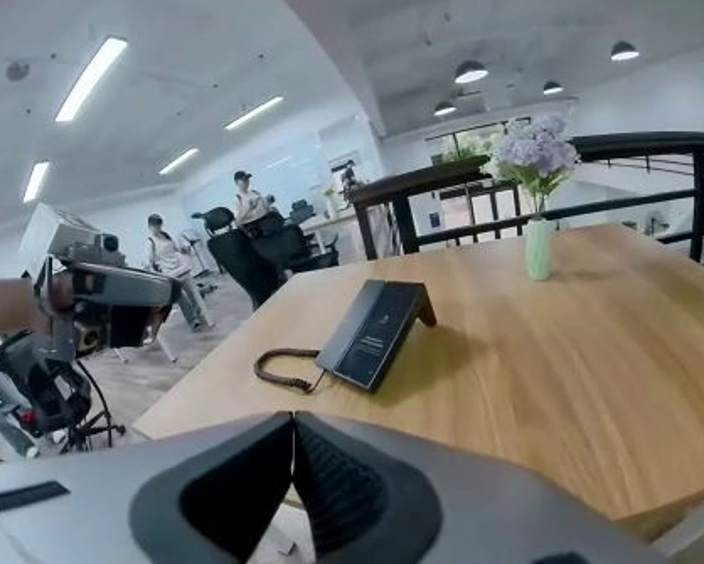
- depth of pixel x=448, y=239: 3ft
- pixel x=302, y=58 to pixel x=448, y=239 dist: 14ft
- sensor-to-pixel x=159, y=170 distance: 14ft
